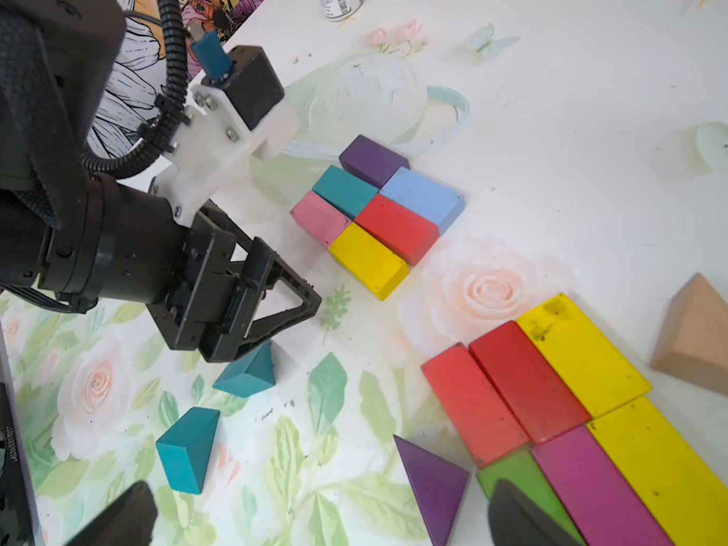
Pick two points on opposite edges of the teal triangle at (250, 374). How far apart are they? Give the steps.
Actual size ~ 4.1 cm
Edges: (223, 391), (273, 362)
Size in the image = sqrt((273 - 223)**2 + (391 - 362)**2) = 58 px
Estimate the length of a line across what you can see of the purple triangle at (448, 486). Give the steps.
Actual size ~ 2.9 cm
Edges: (416, 499), (470, 479)
Size in the image = sqrt((470 - 416)**2 + (499 - 479)**2) = 58 px
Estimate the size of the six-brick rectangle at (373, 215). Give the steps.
Actual size ~ 9.0 cm
Edges: (334, 258), (413, 171)
Size in the image = sqrt((413 - 334)**2 + (258 - 171)**2) = 118 px
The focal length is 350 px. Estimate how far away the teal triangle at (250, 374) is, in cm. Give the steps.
Distance from the camera = focal length * actual size / size in the image = 350 * 4.1 / 58 = 24.7 cm
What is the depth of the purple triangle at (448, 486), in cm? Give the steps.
Distance from the camera = focal length * actual size / size in the image = 350 * 2.9 / 58 = 17.5 cm
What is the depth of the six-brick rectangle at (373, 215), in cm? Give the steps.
Distance from the camera = focal length * actual size / size in the image = 350 * 9.0 / 118 = 26.7 cm
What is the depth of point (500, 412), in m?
0.191
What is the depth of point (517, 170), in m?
0.261
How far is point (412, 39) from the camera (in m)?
0.369
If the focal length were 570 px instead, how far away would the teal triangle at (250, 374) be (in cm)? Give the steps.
Distance from the camera = focal length * actual size / size in the image = 570 * 4.1 / 58 = 40.3 cm
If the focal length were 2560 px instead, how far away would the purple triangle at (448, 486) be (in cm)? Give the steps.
Distance from the camera = focal length * actual size / size in the image = 2560 * 2.9 / 58 = 128.0 cm
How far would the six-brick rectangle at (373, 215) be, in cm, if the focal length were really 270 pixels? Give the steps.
Distance from the camera = focal length * actual size / size in the image = 270 * 9.0 / 118 = 20.6 cm
